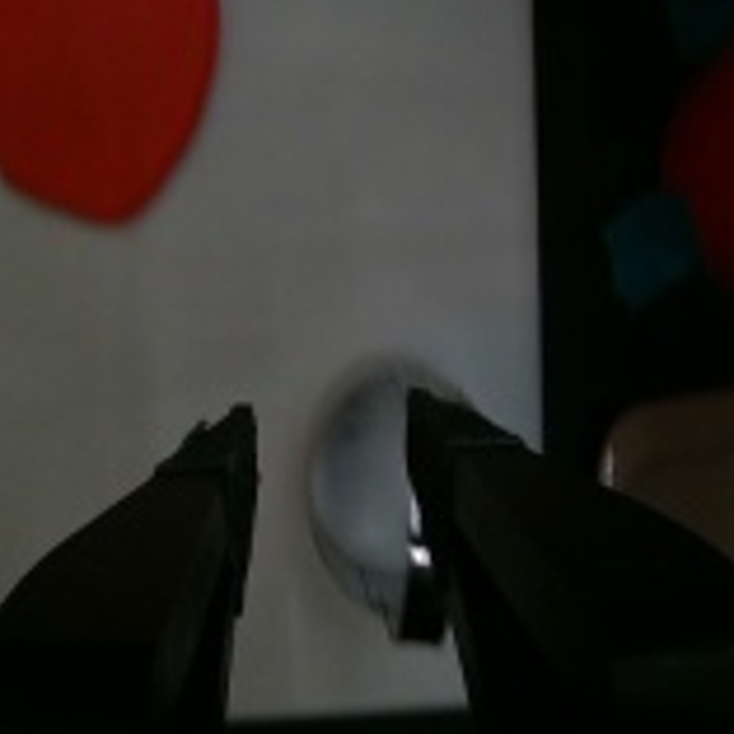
Q1. Tell me how far into the scene the surface at (427, 310) sits, measured from the camera. Give it in mm.
A1. 237

Q2. I'd like the distance from the camera to the surface at (278, 605). Give it in mm.
A2. 237

Q3. The surface at (465, 371) is how far from the surface at (53, 109)? Give it in mm.
A3. 146

Q4. What depth would a depth sensor at the camera report for the surface at (516, 25)? Give it in mm.
A4. 236

Q5. i need the depth for the surface at (465, 371)
Give it in mm.
A5. 239

Q6. Length of the straight line joining the surface at (427, 310) and the surface at (278, 605)? Give it in mm.
A6. 86

